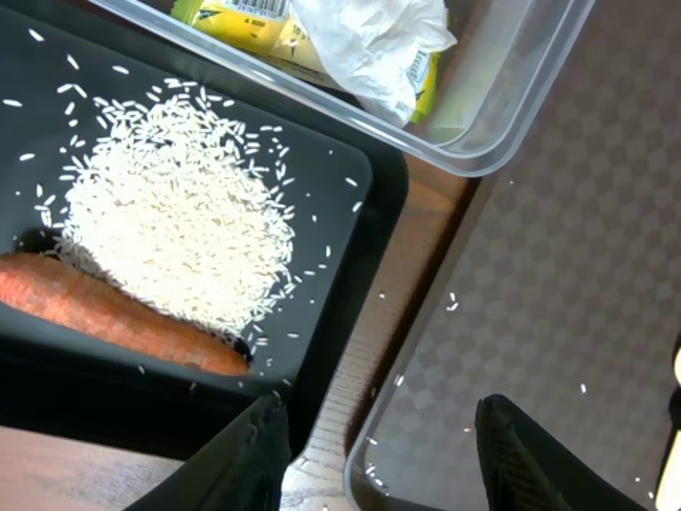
How far apart are point (14, 100) and point (109, 486) in real space, point to point? No need to be exact.
Answer: 9 inches or so.
Seen from the camera, which is farther off, point (371, 386) or point (305, 190)?
Answer: Probably point (371, 386).
How far is point (109, 486) from where the picture was taken? No need to be exact.
Answer: It's about 11 inches away.
please estimate depth for point (585, 288)
No need to be exact.
Answer: It's about 11 inches away.
